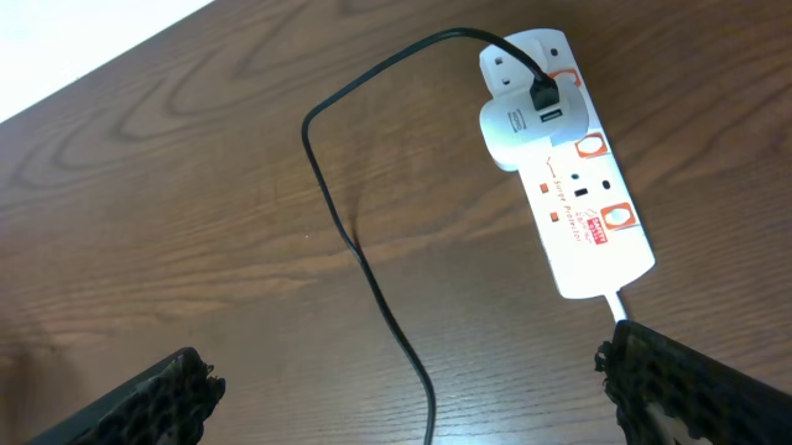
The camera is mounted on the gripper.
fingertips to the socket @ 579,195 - 23.4 centimeters.
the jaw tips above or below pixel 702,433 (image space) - Above.
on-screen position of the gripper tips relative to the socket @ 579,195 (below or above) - Below.
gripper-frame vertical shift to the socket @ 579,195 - Down by 3.0 centimeters.
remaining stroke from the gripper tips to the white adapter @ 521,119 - 20.2 centimeters.
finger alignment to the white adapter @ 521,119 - Right by 8.6 centimeters / up by 2.1 centimeters.
